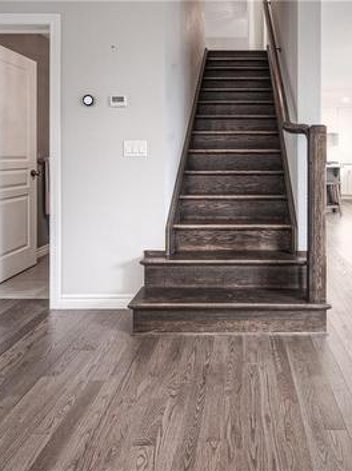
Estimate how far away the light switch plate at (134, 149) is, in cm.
384.4
